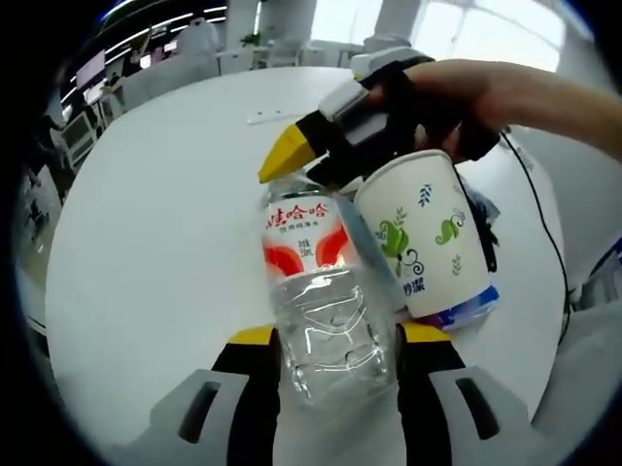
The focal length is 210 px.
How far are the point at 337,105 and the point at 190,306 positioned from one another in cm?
16.8

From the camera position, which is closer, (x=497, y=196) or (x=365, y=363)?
(x=365, y=363)

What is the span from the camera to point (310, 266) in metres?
0.10

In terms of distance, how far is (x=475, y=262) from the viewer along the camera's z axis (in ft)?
0.28

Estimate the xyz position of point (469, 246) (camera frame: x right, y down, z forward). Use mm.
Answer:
(69, 4, 86)

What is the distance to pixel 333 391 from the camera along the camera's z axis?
0.08 meters

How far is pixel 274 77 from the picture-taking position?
49.7 centimetres

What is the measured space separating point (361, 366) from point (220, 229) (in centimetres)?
14.9

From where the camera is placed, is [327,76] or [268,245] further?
[327,76]

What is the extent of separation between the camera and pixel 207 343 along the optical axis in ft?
0.35

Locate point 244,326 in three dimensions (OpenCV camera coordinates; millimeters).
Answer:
(-57, 58, 120)

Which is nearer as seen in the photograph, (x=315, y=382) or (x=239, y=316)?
(x=315, y=382)

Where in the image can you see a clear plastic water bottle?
[316,291]

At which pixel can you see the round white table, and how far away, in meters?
[175,214], 0.159 meters

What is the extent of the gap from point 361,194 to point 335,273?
50mm

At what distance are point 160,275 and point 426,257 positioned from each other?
0.619 ft

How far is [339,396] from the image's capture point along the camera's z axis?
81 mm

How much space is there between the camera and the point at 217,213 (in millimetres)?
168

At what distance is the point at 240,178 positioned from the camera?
7.78 inches

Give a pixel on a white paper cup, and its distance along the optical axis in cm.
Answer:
(431, 238), 9.1 cm
